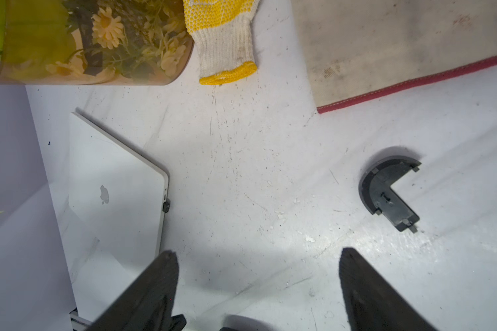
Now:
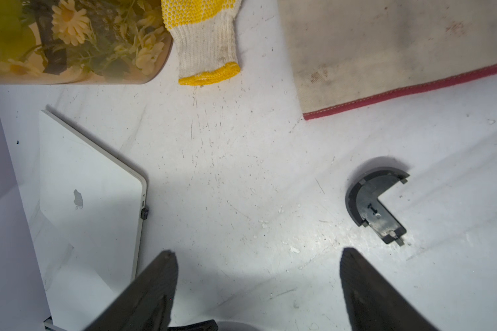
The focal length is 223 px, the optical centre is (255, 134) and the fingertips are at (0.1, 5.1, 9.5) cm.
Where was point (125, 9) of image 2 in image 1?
[153, 16]
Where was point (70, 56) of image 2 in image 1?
[105, 59]
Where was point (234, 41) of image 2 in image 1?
[251, 41]
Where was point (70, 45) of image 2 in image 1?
[106, 49]
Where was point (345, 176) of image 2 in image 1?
[358, 166]
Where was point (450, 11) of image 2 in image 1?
[457, 5]
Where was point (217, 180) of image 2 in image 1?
[234, 174]
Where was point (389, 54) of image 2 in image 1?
[398, 48]
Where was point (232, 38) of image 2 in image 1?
[249, 39]
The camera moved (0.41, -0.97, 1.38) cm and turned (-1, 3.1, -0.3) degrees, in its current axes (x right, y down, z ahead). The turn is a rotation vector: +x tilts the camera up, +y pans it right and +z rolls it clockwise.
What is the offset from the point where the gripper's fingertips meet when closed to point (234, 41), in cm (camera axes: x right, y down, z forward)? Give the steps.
Match in image 1: (251, 41)
Lens distortion: small
Without the rotation = (251, 41) rotated by (1, -3.1, 0.3) degrees = (239, 36)
Disparity in x = 239 − 234 = 5 px, too small to triangulate
Depth ≈ 21.8 cm
Right of the camera ≈ -2.1 cm
Down from the camera ≈ -8.5 cm
From the fingertips = (right, down, depth) − fingertips = (-2.1, -8.5, 21.8) − (0.1, 5.1, 9.5) = (-2.2, -13.6, 12.3) cm
Would closing now pinch that exact spot? no
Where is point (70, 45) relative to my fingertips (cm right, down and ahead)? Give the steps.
Match in image 1: (106, 49)
Lens distortion: small
Without the rotation = (106, 49) rotated by (1, -3.1, 0.3) degrees = (87, 40)
Disparity in x = 87 − 70 = 17 px
Pixels from centre = 87 − 255 = -168 px
Depth = (focal length × move right − pixels from centre × move ahead) / disparity = (223 × 0.41 − (-168) × 1.38) / 17 = (91.43 − (-231.84)) / 17 = 323.27 / 17 = 19.0 cm
Right of the camera ≈ -15.8 cm
Down from the camera ≈ -7.1 cm
From the fingertips = (right, down, depth) − fingertips = (-15.8, -7.1, 19.0) − (0.1, 5.1, 9.5) = (-15.9, -12.2, 9.5) cm
Would closing now pinch that exact spot? no
